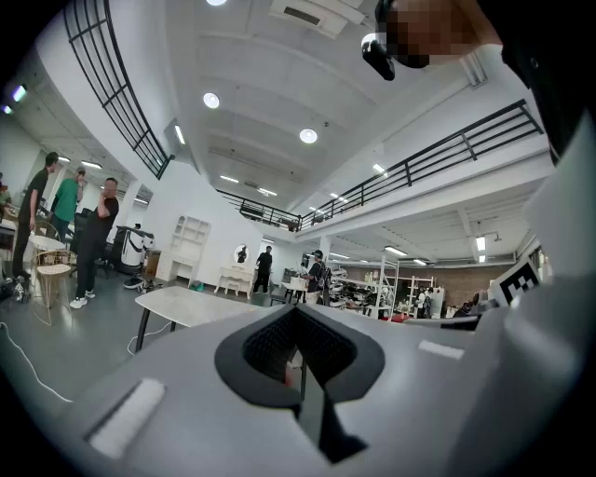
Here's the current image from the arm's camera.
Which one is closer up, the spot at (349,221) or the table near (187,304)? the table near (187,304)
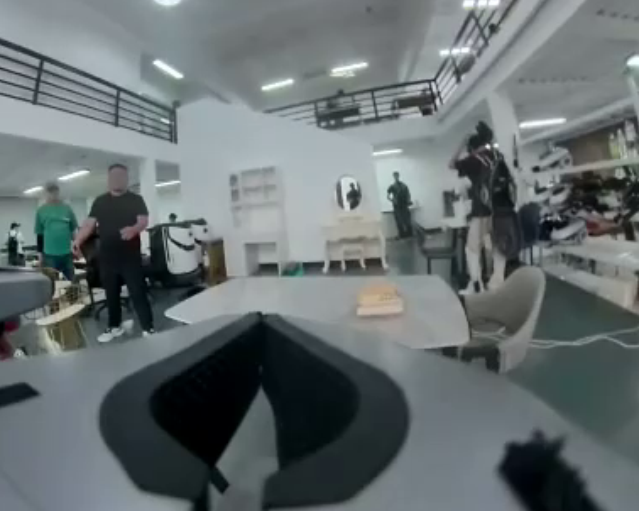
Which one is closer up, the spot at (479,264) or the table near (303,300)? the table near (303,300)
